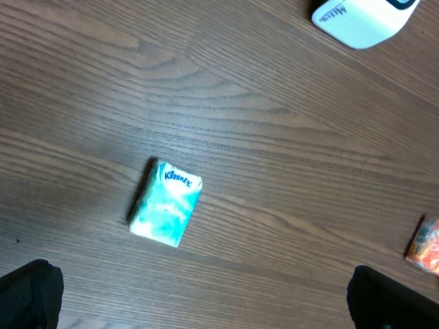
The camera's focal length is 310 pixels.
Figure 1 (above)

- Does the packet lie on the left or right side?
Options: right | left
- right
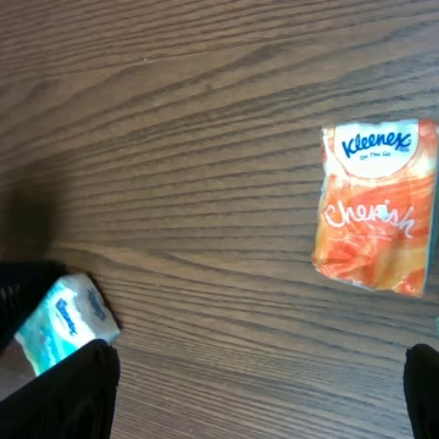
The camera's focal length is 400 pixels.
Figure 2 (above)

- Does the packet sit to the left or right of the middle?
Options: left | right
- left
